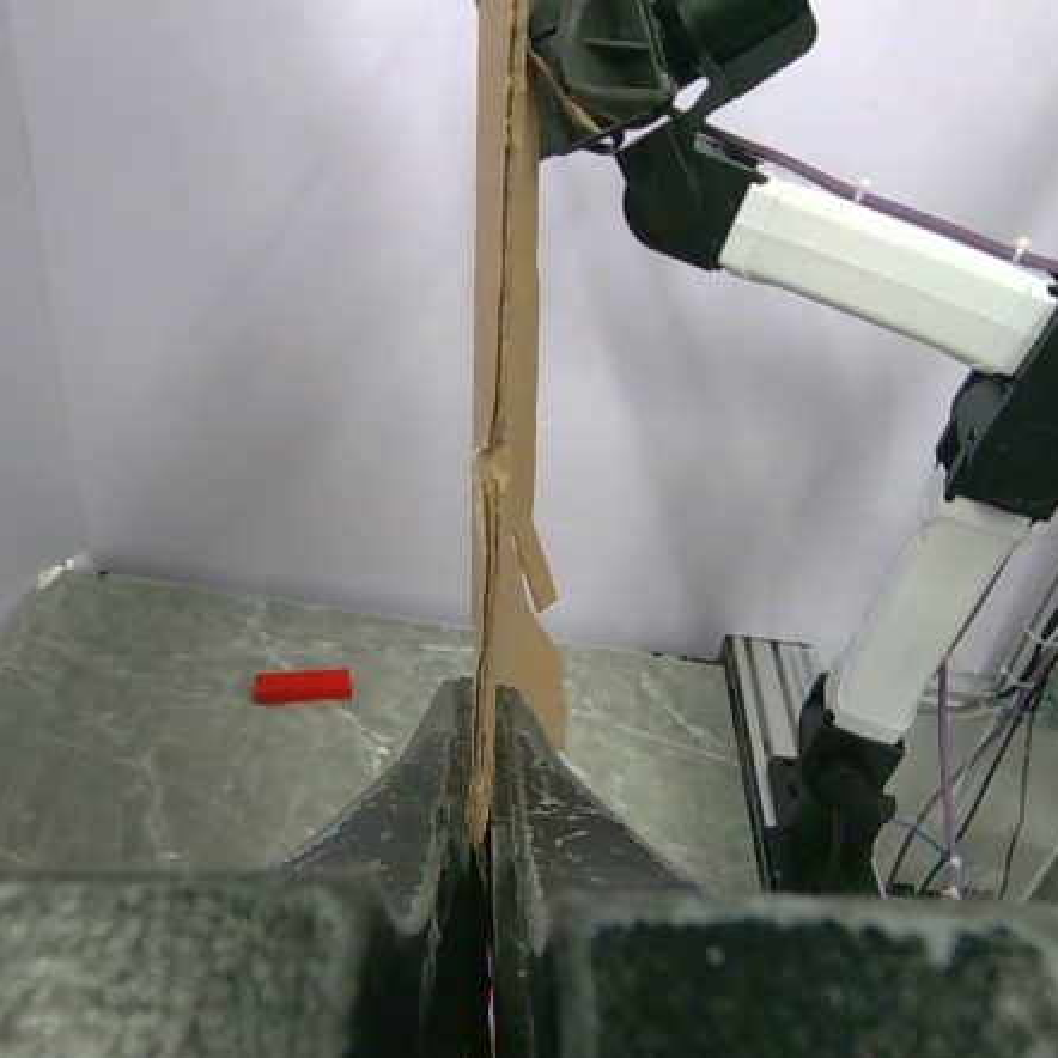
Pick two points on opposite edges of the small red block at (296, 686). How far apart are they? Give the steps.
Actual size ≈ 8.6 cm
Edges: (254, 689), (349, 683)
Apparent size = √((349 - 254)² + (689 - 683)²) = 95 px
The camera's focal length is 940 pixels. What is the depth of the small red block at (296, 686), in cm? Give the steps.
Distance from the camera = focal length · actual size / apparent size = 940 · 8.6 / 95 = 85.1 cm
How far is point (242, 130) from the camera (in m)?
0.791
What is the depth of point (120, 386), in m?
0.926
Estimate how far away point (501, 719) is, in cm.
12.0
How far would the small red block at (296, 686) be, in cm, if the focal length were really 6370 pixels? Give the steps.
Distance from the camera = focal length · actual size / apparent size = 6370 · 8.6 / 95 = 576.7 cm
